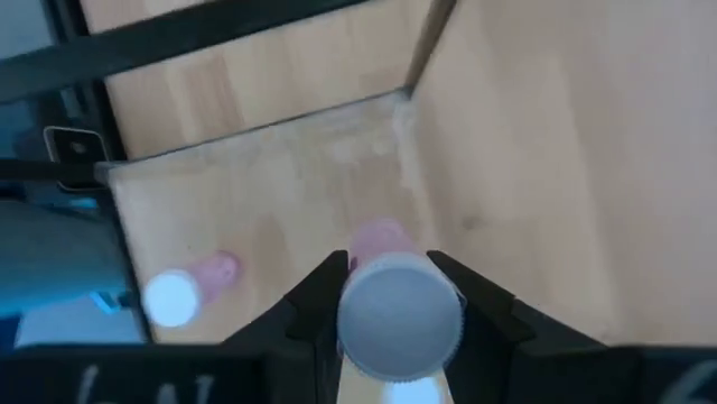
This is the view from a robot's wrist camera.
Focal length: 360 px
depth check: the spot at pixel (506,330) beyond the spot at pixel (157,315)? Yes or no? no
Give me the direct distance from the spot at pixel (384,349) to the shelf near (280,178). 17.2 centimetres
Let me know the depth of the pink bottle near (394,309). 7.5 centimetres
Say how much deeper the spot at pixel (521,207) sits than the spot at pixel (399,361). 19.3 centimetres
